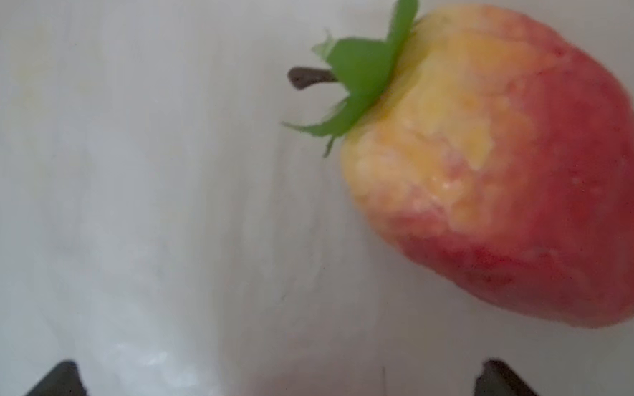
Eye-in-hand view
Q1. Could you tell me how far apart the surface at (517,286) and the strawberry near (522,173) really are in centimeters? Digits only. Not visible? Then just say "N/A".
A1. 2.1

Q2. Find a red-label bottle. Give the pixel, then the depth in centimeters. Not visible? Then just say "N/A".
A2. N/A

